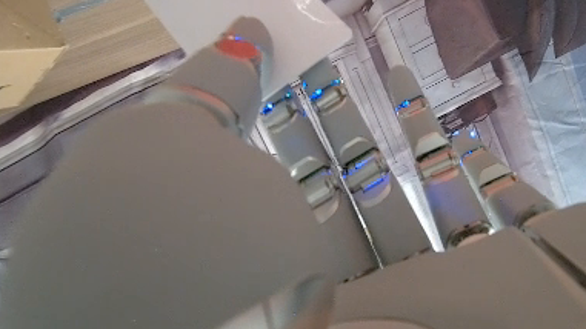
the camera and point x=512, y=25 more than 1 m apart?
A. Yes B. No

B. No

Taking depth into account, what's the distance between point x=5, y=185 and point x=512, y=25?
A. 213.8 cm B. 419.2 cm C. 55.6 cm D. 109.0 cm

D. 109.0 cm

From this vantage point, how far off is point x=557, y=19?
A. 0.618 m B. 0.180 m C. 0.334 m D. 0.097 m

A. 0.618 m

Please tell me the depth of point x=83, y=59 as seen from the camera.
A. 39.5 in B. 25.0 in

B. 25.0 in

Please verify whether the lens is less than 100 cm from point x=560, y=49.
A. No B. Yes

B. Yes

